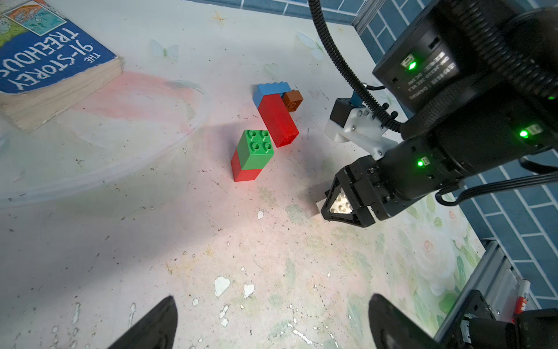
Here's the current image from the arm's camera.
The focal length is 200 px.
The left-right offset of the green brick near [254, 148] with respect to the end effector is 0.02 metres to the left.
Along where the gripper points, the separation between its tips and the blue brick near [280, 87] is 0.32 metres.
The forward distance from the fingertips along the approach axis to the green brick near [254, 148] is 0.16 metres.
